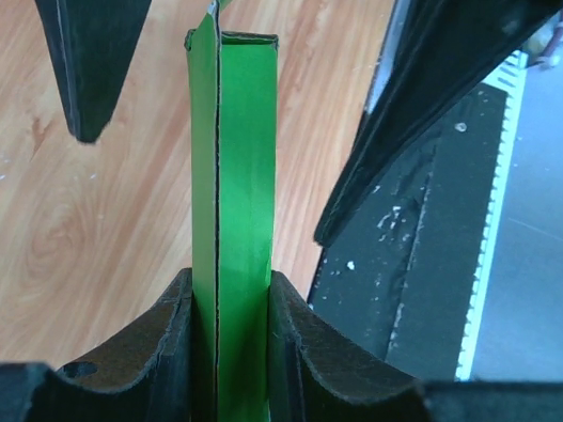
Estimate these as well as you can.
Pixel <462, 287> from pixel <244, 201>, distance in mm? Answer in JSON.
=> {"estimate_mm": 277}
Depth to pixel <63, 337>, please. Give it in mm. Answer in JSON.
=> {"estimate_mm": 259}
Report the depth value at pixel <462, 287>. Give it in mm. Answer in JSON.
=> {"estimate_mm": 350}
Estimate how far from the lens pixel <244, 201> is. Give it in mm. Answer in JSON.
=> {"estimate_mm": 120}
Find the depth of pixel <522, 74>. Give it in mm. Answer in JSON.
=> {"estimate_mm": 423}
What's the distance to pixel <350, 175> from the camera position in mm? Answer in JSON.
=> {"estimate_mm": 115}
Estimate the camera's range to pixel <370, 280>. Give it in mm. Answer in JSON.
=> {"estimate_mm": 330}
